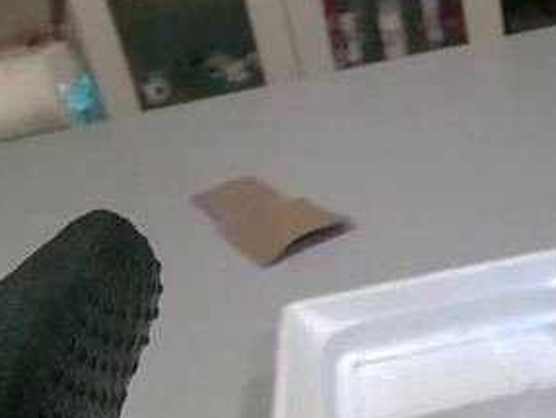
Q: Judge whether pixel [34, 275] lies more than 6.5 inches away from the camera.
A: no
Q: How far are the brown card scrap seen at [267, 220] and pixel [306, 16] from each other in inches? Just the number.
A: 32.8
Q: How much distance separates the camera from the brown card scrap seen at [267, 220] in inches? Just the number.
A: 20.8
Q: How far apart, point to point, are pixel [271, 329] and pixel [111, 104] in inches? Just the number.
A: 40.5
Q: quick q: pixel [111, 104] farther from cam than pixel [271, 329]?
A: yes
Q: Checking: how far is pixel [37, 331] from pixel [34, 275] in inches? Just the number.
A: 0.4
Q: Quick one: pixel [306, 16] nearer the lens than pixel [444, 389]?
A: no
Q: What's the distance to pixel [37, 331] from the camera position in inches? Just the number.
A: 2.9
